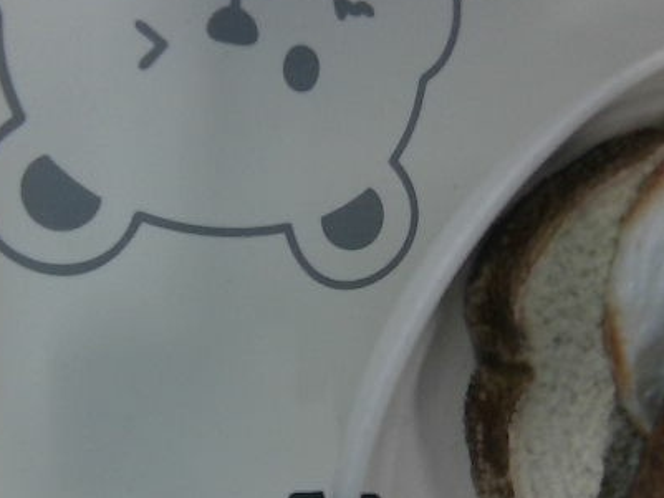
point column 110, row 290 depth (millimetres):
180
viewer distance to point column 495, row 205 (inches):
6.3
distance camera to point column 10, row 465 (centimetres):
17.5
